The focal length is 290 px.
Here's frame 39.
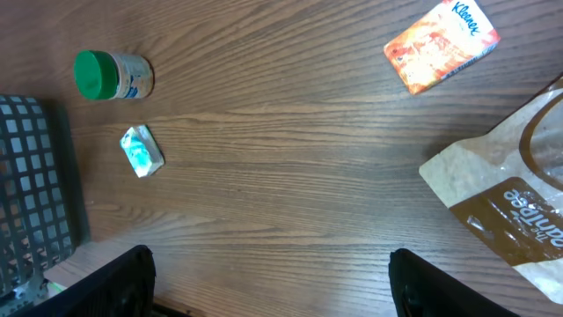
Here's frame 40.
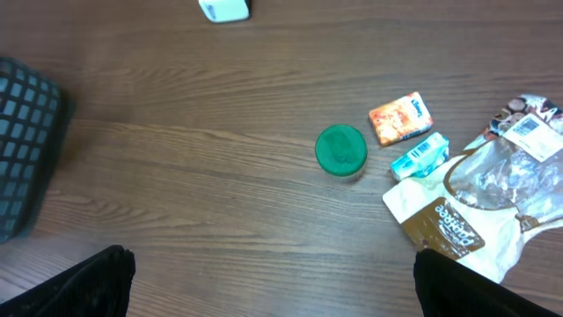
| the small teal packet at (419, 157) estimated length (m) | 0.079 |
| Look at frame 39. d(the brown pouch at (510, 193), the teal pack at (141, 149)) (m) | 0.462 |
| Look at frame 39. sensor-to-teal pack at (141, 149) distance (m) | 0.452 |
